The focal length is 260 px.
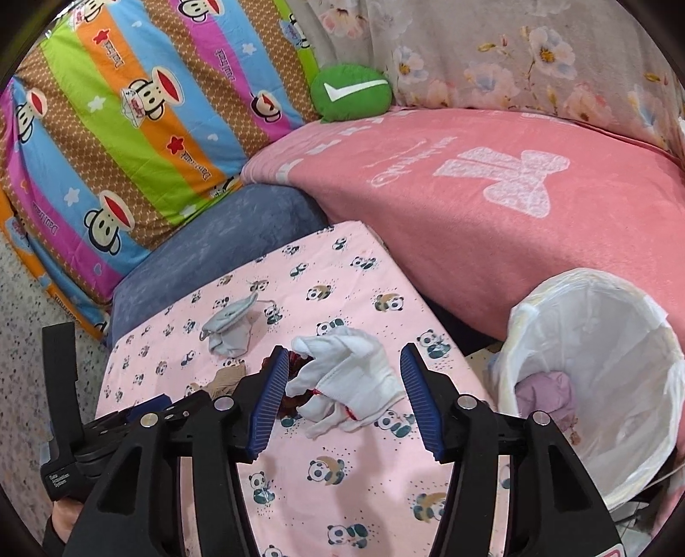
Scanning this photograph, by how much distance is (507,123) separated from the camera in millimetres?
530

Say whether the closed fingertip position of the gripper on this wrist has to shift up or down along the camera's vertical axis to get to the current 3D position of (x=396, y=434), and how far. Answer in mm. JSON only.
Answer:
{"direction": "down", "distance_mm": 90}

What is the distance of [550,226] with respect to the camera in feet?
0.83

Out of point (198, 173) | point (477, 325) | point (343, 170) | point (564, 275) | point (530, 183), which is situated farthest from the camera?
point (198, 173)

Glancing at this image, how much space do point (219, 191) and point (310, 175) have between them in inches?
19.43

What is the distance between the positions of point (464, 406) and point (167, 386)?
0.41 meters

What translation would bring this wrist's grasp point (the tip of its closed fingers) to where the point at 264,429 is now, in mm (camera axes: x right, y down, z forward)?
(-29, 13, -49)

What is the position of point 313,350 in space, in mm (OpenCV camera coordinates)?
(-25, 51, 212)

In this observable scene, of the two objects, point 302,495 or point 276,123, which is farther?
point 276,123

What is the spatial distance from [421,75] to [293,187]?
2.252ft

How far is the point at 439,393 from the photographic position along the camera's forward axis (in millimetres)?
85

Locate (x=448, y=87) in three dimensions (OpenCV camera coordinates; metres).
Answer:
(0.396, -0.760, 0.734)

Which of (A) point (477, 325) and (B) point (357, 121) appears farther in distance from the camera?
(B) point (357, 121)

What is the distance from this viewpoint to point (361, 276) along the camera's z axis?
0.36 metres

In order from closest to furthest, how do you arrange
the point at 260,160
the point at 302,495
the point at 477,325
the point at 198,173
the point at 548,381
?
the point at 302,495 < the point at 548,381 < the point at 477,325 < the point at 198,173 < the point at 260,160

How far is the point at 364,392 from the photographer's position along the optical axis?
0.698ft

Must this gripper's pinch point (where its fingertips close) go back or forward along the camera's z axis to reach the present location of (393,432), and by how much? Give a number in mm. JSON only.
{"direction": "forward", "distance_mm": 77}

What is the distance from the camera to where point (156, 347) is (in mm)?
395

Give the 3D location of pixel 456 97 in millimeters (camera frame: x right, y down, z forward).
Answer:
(424, -724, 748)

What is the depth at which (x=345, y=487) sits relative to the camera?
18.1 centimetres

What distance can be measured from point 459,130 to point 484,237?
1.430 feet

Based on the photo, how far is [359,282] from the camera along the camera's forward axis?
1.147 ft

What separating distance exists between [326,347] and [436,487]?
0.15m

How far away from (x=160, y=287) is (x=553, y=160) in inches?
36.88

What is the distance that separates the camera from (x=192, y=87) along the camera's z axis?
59.8 cm

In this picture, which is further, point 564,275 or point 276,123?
point 276,123

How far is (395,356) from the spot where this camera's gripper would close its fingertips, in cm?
14.3
